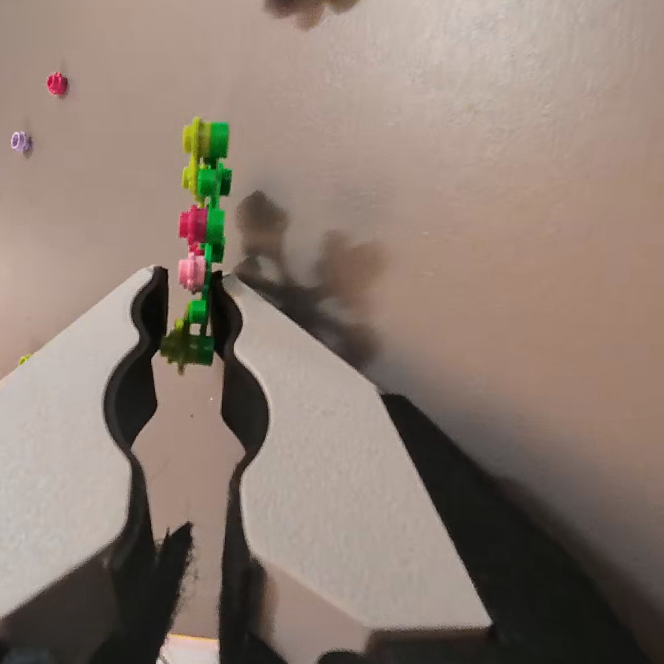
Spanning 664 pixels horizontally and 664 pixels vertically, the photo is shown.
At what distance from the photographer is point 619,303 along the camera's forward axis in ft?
0.354

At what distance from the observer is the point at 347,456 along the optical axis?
0.286ft

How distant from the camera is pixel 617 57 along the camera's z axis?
0.361ft

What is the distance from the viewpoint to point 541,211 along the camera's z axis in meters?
0.115

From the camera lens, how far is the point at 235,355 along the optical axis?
0.336 feet

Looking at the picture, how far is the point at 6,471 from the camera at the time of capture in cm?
7.2

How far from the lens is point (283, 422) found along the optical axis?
90mm

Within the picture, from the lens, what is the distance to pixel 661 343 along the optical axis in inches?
4.11

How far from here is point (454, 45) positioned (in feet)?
0.408
